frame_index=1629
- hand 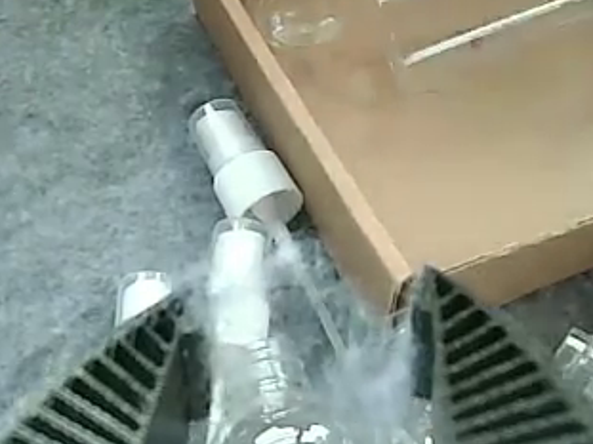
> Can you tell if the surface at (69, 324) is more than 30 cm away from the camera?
no
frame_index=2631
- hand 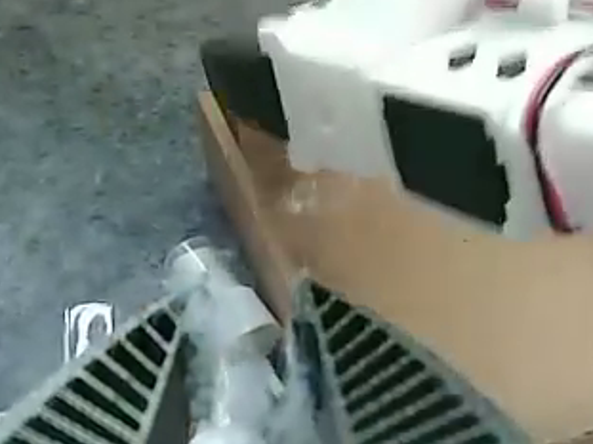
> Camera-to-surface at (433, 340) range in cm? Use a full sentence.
The camera is separated from the surface at (433, 340) by 27.3 cm.
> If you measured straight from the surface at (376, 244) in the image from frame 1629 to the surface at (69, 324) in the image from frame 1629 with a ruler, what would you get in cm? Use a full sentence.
The segment joining the surface at (376, 244) in the image from frame 1629 and the surface at (69, 324) in the image from frame 1629 has a length of 9.4 cm.
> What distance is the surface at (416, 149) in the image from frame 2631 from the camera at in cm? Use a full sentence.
The surface at (416, 149) in the image from frame 2631 is at a depth of 18.8 cm.
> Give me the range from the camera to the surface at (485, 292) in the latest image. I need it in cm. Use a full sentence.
The estimated depth of the surface at (485, 292) in the latest image from the camera is 28.6 cm.
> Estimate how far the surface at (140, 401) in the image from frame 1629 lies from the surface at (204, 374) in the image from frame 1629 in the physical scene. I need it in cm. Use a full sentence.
The distance separating the surface at (204, 374) in the image from frame 1629 and the surface at (140, 401) in the image from frame 1629 is roughly 1.7 cm.
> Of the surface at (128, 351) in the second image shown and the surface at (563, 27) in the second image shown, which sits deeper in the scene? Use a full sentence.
Measured from the camera, the farther of the surface at (128, 351) in the second image shown and the surface at (563, 27) in the second image shown is the surface at (563, 27) in the second image shown.
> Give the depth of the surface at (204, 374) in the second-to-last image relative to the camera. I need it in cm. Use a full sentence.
The camera depth at the surface at (204, 374) in the second-to-last image is 12.5 cm.
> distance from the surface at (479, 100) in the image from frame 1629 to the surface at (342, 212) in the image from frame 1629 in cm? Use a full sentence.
The Euclidean distance from the surface at (479, 100) in the image from frame 1629 to the surface at (342, 212) in the image from frame 1629 measures 8.8 cm.
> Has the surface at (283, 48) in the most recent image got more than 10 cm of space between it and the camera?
yes
